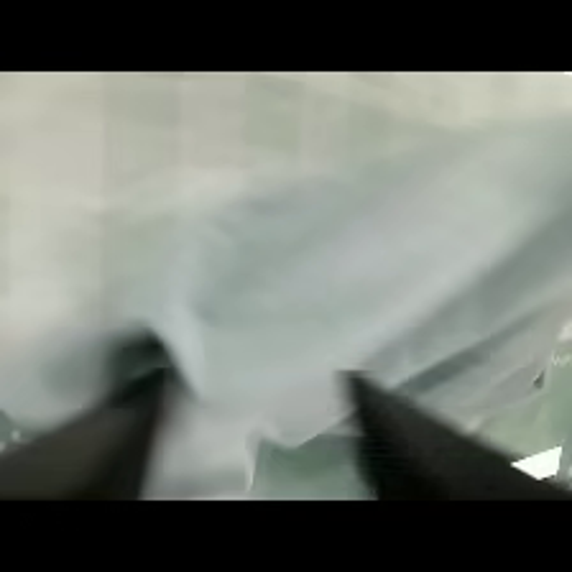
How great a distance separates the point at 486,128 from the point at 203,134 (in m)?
0.257

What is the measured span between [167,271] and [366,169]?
0.153 m

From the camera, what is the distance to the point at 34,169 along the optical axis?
25.2cm

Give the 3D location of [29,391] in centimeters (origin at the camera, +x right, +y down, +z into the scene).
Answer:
(-9.9, 4.0, 25.6)

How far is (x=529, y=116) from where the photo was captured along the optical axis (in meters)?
0.500

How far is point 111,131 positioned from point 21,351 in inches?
4.04

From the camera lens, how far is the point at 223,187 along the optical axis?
312 millimetres

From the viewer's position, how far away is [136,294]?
0.936ft

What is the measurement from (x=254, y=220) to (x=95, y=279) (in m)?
0.094

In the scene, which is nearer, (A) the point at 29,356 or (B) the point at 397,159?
(A) the point at 29,356

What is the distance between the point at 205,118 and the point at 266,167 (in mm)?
44

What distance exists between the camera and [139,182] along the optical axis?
28.2 cm

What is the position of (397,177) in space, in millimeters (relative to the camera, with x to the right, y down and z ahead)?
(85, -77, 399)

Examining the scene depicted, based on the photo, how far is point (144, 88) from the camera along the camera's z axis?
0.279 metres

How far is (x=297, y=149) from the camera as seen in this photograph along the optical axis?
0.341 m

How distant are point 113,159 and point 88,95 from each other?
0.028 metres

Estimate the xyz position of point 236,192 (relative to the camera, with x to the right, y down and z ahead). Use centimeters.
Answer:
(-1.6, -5.3, 31.7)

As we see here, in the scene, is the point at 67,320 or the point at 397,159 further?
the point at 397,159

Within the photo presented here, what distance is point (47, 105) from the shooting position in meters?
0.252

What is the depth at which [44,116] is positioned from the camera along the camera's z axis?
0.252m
